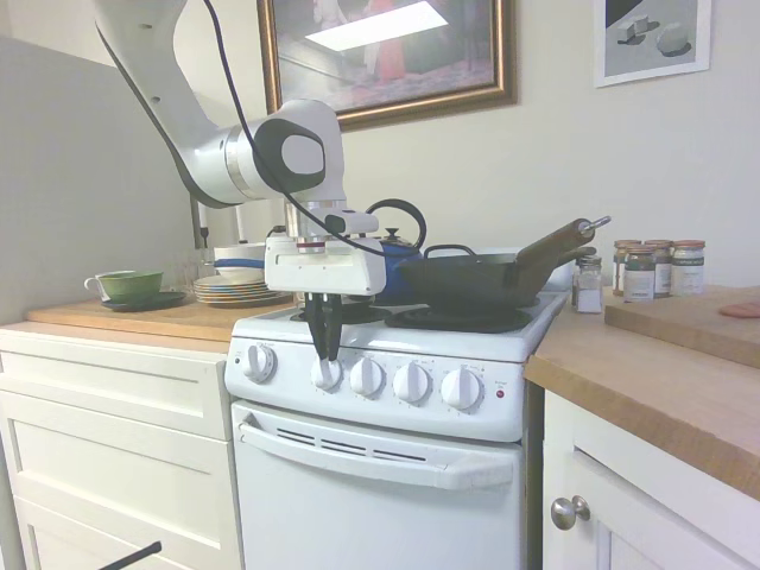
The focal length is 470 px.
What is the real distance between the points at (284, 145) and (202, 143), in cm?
11.6
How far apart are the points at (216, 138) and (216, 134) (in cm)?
0.8
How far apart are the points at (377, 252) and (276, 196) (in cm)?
14.3
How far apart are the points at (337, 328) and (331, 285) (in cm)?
7.2
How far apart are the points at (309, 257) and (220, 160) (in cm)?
17.2
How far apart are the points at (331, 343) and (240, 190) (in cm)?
24.3
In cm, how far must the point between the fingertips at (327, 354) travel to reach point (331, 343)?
2.2
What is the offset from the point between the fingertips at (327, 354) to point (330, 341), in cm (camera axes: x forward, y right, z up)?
-1.5, 0.7, 2.1
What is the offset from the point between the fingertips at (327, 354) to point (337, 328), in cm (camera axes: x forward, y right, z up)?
-0.8, 1.6, 3.8
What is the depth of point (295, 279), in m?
0.670
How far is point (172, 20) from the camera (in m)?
0.480
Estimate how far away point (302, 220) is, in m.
0.614
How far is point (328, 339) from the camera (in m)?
0.658
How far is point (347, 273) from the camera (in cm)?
61.4
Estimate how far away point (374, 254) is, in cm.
60.3
